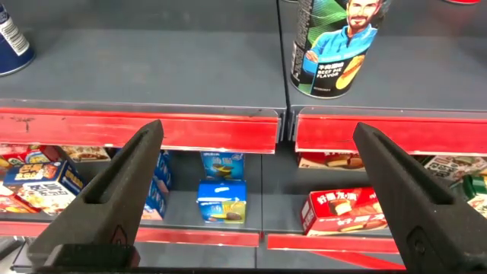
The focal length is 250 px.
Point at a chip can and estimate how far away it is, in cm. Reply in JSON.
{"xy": [338, 23], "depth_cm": 20.2}
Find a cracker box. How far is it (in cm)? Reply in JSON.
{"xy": [340, 210], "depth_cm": 49.0}
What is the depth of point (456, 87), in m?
0.27
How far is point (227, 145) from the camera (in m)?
0.27
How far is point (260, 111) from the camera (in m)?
0.26
